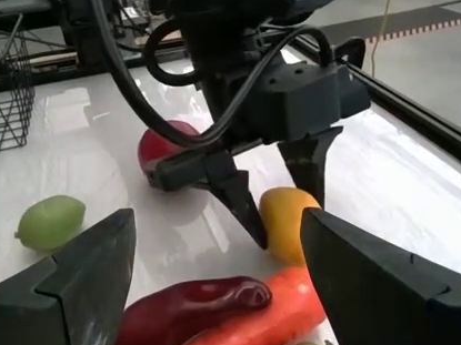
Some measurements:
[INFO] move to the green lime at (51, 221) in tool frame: 124 millimetres to the left, 94 millimetres down, 171 millimetres forward
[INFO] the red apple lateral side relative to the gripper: Left
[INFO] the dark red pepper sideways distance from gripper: 22 millimetres to the left
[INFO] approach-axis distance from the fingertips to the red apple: 239 millimetres
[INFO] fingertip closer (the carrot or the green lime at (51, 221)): The carrot
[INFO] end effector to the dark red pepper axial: 72 millimetres
